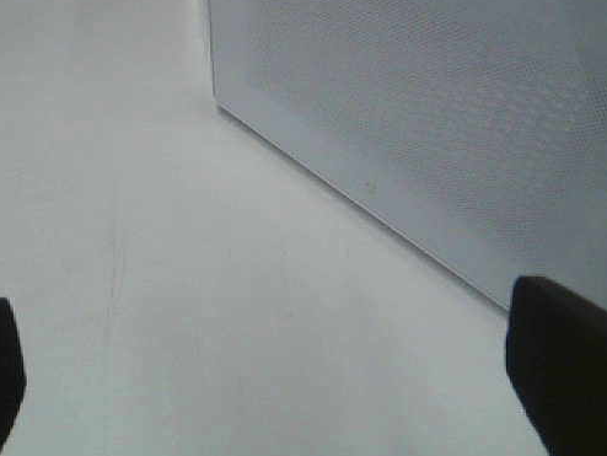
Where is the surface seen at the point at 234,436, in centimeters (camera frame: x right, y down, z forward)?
(-4.1, 12.2, 36.6)

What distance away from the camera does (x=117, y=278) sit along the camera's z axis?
0.423 m

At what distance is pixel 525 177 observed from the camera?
0.335 m

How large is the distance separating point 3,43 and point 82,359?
0.355 metres

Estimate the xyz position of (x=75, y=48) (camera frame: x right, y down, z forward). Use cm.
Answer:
(-22.2, -17.5, 57.1)

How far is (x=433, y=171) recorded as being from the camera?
38.3 cm

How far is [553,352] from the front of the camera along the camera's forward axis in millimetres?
110

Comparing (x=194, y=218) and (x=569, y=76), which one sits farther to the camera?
(x=194, y=218)

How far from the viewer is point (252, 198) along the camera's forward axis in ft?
1.553

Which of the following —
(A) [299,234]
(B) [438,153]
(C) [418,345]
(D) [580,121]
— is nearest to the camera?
(D) [580,121]

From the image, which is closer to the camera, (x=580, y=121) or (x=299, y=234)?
(x=580, y=121)

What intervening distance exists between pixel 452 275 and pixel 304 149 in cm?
14.5

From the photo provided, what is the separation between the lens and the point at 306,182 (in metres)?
0.486

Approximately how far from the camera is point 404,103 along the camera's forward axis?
36.4cm

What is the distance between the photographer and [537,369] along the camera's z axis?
11.6 centimetres

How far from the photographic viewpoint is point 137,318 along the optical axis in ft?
1.331

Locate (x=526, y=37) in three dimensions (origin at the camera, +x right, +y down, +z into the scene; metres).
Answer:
(0.103, -0.088, 0.284)

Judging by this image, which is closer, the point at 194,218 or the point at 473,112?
the point at 473,112

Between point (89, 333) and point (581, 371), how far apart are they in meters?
0.351

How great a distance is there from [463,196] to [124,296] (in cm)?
23.3

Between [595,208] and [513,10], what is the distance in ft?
0.358

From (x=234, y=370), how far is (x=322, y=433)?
65mm

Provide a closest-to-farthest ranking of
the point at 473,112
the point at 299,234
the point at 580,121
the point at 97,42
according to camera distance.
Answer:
the point at 580,121, the point at 473,112, the point at 299,234, the point at 97,42
